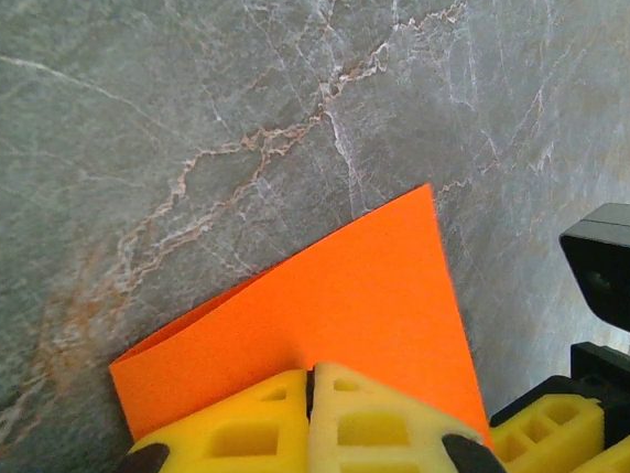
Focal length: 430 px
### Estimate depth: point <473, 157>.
147mm

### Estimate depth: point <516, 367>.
212mm

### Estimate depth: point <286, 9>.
80mm

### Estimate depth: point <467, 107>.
139mm

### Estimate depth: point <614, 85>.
296mm

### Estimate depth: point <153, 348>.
69mm

